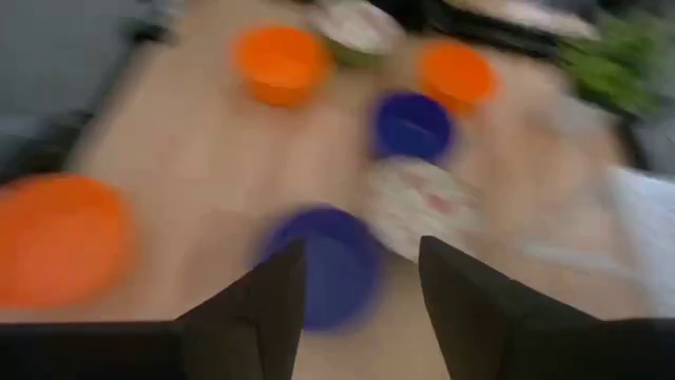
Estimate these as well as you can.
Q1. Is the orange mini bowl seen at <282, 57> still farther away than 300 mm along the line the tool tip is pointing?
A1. Yes.

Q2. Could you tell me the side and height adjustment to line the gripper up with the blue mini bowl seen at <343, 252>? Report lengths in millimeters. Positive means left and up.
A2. 3, -130

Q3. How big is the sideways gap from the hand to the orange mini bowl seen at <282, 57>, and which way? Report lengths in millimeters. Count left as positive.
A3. 86

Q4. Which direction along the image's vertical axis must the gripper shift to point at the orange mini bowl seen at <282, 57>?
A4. up

